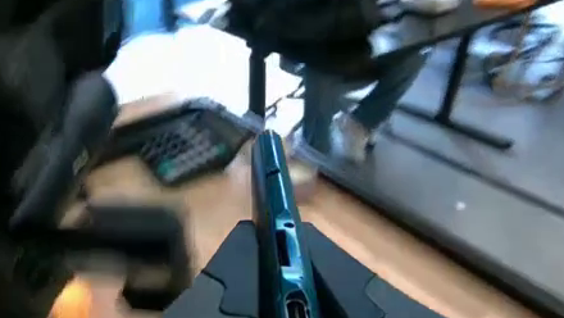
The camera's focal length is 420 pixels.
How far away from the viewer does point (x=267, y=82) sit? Use centimetres. Return JSON.

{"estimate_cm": 138}

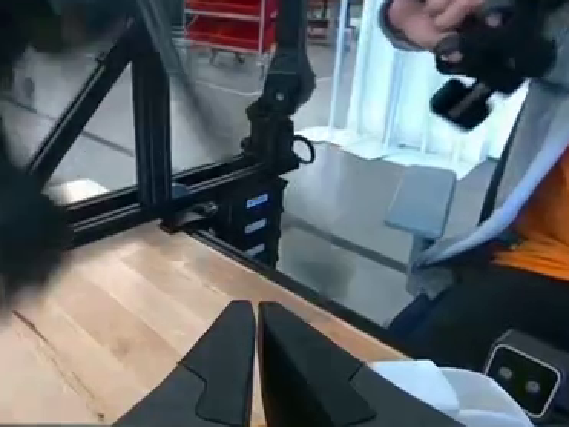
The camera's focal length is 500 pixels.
How far away from the viewer does point (x=385, y=331) sit? Use centimetres. Return JSON.

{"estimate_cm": 47}

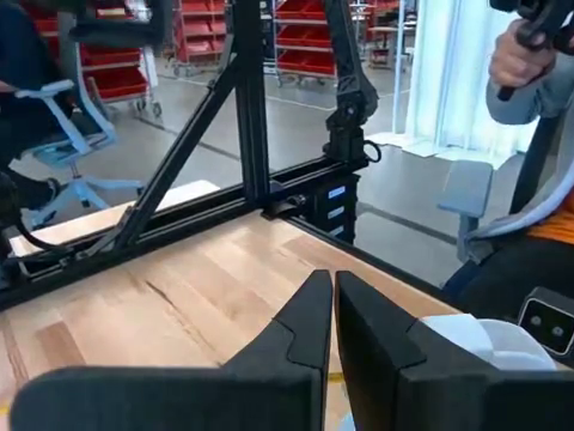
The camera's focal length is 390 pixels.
How far away from the viewer does point (x=456, y=362) sit? Use centimetres. Return JSON.

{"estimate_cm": 6}

